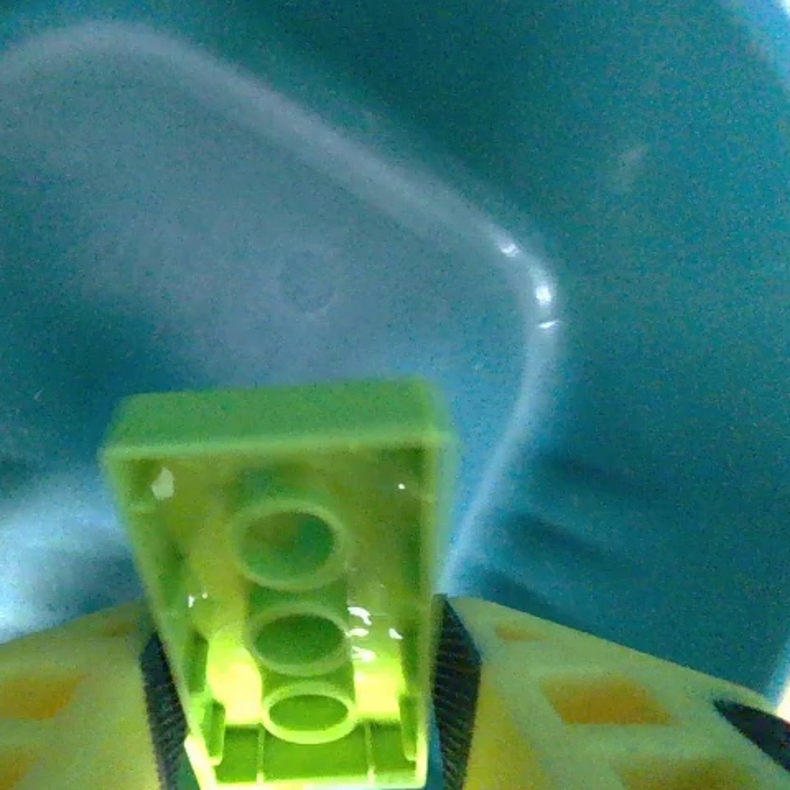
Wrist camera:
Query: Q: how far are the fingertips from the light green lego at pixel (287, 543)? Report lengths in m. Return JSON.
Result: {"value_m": 0.027}
